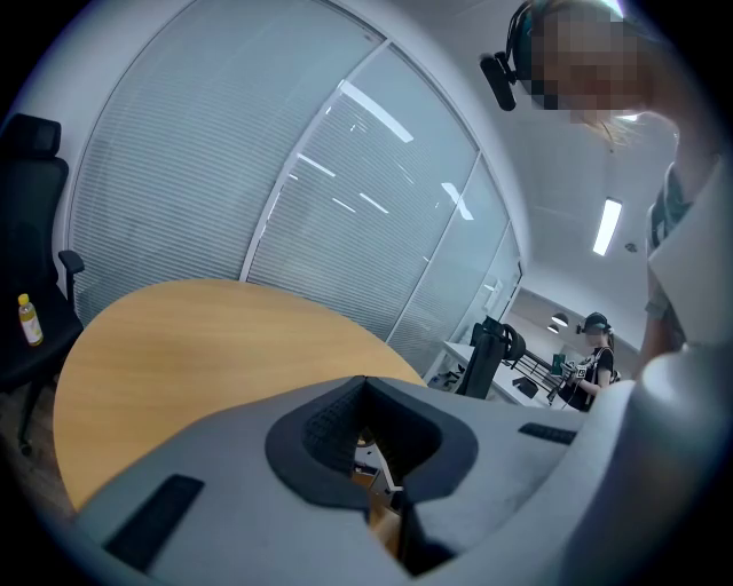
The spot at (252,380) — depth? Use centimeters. 30 centimeters, roughly.
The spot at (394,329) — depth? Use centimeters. 136 centimeters, roughly.
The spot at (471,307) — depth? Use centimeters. 191 centimeters, roughly.
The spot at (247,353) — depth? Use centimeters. 36 centimeters, roughly.
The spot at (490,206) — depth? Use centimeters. 138 centimeters, roughly.
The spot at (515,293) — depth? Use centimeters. 278 centimeters, roughly.
